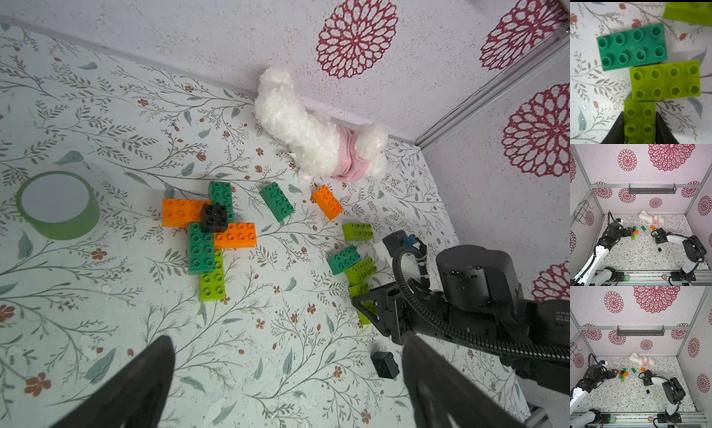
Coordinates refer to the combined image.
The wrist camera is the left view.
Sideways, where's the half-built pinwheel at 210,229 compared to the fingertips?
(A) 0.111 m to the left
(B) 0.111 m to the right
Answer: A
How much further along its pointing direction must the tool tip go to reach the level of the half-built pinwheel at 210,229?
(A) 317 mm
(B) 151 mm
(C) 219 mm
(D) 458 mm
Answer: C
